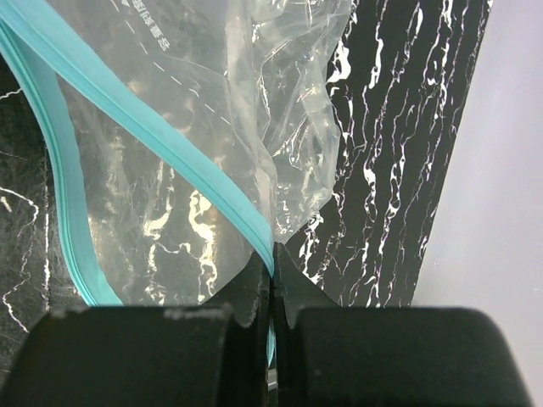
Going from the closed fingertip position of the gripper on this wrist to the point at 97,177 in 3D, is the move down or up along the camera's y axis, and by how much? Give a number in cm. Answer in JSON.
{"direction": "up", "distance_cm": 4.1}

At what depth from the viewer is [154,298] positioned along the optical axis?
299 mm

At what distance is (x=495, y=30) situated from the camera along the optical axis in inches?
18.85

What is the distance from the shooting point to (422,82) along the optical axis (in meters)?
0.421

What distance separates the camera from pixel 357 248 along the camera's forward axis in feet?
1.452

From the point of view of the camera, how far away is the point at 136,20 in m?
0.235

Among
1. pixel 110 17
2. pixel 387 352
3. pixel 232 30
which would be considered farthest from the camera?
pixel 232 30

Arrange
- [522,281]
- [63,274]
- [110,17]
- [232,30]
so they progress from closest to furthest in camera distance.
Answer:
[110,17] → [63,274] → [232,30] → [522,281]

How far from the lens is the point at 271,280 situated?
0.106m

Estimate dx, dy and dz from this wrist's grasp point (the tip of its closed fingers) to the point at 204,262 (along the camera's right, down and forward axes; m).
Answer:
(-0.065, 0.034, 0.169)

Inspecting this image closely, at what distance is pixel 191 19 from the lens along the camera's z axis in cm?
25.4

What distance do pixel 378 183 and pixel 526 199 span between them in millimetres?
241

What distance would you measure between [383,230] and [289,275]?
39.0 cm

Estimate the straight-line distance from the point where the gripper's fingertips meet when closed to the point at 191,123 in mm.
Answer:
168

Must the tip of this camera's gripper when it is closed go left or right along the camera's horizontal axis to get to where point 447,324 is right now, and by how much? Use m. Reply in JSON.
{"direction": "right", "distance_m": 0.019}

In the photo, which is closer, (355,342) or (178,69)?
(355,342)

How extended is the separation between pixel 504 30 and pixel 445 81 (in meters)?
0.149

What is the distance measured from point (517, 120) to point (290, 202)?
387mm

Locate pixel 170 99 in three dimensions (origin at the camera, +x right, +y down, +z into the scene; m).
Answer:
(-0.082, -0.085, 0.262)

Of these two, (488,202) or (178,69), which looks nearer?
(178,69)

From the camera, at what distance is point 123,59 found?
238 millimetres

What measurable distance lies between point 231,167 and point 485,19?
43.0 centimetres

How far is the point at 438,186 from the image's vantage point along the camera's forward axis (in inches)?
20.07

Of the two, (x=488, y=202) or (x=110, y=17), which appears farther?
(x=488, y=202)

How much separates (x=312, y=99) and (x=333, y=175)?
9.0cm

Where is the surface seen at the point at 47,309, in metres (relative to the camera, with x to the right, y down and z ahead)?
(-0.175, 0.079, 0.252)

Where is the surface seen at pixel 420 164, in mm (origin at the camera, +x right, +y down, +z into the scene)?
(206, -60, 468)
